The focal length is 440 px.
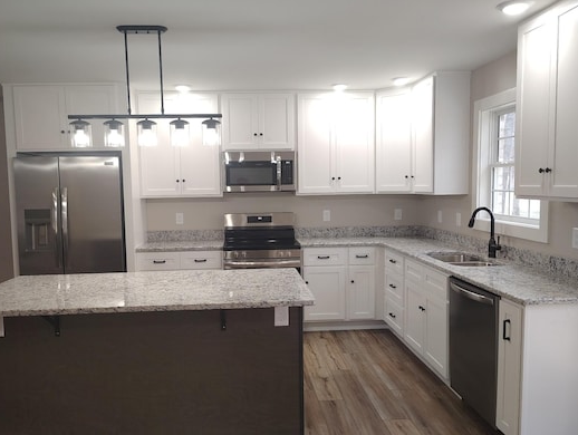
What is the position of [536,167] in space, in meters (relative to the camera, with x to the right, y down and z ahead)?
(1.43, -0.29, 2.62)

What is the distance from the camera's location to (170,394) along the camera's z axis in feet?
8.23

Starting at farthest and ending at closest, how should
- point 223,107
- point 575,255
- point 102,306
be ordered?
point 223,107, point 575,255, point 102,306

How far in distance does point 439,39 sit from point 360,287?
240cm

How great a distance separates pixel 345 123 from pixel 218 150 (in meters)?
1.34

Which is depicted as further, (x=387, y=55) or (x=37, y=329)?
(x=387, y=55)

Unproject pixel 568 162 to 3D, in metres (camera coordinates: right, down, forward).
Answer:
(1.46, -0.29, 2.37)

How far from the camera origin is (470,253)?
3.72 m

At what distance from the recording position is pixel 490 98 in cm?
358

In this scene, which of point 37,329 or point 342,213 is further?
point 342,213

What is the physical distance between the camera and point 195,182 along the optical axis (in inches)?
178

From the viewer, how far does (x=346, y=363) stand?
3.72m

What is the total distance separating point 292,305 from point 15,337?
156 centimetres

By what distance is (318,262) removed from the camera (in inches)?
174

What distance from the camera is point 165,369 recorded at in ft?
8.18

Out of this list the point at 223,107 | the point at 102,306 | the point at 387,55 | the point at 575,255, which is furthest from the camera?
the point at 223,107

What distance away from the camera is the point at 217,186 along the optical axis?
453cm

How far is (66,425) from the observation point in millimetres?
2455

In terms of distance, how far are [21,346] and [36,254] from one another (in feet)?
5.91

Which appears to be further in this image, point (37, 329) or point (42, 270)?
point (42, 270)

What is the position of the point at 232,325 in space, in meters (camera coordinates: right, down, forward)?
(-0.32, 0.61, 2.52)

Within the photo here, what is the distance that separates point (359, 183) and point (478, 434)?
264 centimetres

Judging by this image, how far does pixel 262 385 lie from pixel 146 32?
222 cm
